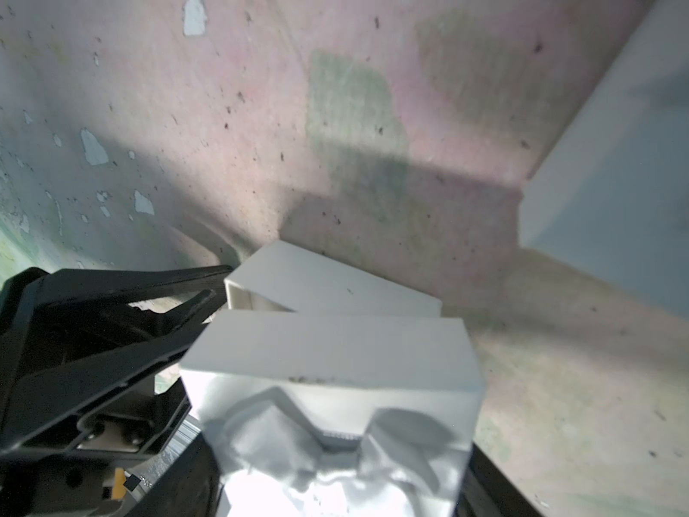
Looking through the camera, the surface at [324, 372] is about 6 cm away.
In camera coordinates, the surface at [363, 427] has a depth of 7 cm.
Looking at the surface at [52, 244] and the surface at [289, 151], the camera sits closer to the surface at [289, 151].
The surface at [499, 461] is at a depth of 13 cm.
